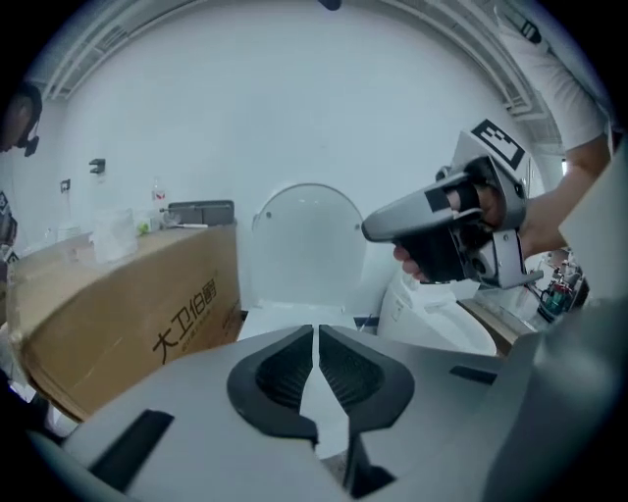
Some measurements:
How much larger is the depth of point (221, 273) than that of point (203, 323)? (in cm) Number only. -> 14.8
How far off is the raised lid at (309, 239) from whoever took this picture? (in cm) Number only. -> 45.7
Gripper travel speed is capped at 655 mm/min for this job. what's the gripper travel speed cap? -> The cap is 655 mm/min.
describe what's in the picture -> A fisheye view past black gripper jaws shows a white toilet with its lid up, a big cardboard box on the left, and a person's hand holding a grey and black device with a square marker on the right.
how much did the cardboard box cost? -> Can't tell from a photo.
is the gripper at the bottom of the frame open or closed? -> It looks closed, with the fingertips together.
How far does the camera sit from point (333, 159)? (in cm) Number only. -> 65.5
